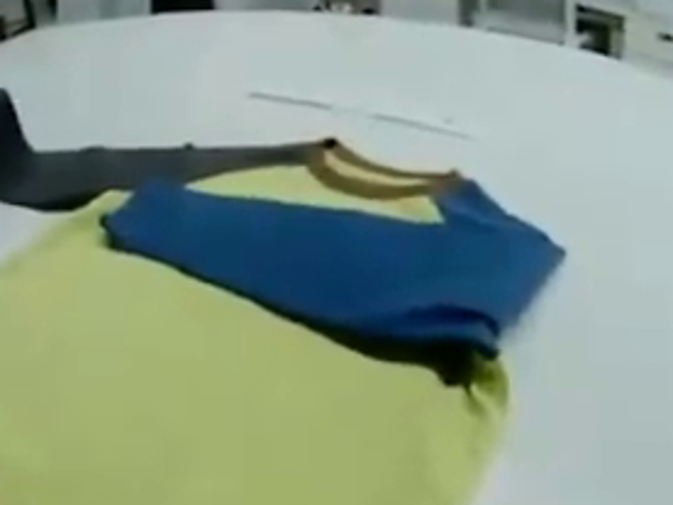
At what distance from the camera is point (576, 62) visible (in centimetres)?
81.2

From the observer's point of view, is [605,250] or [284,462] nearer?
[284,462]

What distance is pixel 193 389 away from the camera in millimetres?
243

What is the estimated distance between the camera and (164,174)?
0.438 m

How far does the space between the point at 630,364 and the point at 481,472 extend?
118 millimetres

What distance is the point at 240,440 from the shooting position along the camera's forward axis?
218mm

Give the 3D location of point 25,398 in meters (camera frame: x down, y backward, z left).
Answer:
(0.078, -0.231, 0.163)

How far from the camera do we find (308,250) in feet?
1.093

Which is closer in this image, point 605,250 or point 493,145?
point 605,250

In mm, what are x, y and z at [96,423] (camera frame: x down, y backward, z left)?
(84, -222, 114)

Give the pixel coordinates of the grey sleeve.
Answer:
(101, 167)

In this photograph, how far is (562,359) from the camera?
25.8 centimetres

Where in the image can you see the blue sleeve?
(357, 264)

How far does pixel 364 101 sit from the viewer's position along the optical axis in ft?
1.937

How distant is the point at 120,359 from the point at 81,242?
13.8 centimetres

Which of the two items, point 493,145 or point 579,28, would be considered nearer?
point 493,145

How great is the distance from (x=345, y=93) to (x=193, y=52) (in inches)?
16.27

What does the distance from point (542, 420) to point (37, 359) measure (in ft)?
0.897

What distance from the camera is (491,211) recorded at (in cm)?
37.3
